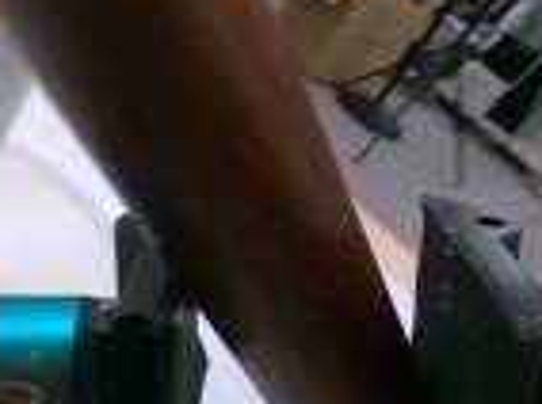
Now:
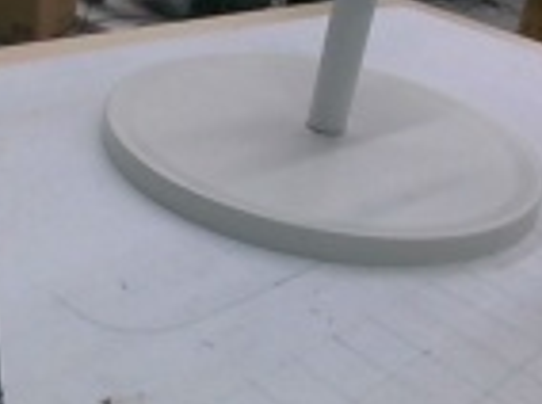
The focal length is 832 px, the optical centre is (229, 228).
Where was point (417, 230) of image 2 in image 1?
out of view
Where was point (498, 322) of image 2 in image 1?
out of view
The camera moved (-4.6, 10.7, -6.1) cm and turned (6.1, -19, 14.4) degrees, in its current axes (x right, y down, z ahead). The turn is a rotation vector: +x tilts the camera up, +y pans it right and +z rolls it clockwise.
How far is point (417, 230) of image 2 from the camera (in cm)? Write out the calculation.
Same point in image 1: out of view, so can't triangulate
Depth by eye: about 32.0 cm
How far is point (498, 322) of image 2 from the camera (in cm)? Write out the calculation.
Same point in image 1: out of view, so can't triangulate
Depth by eye: about 29.3 cm
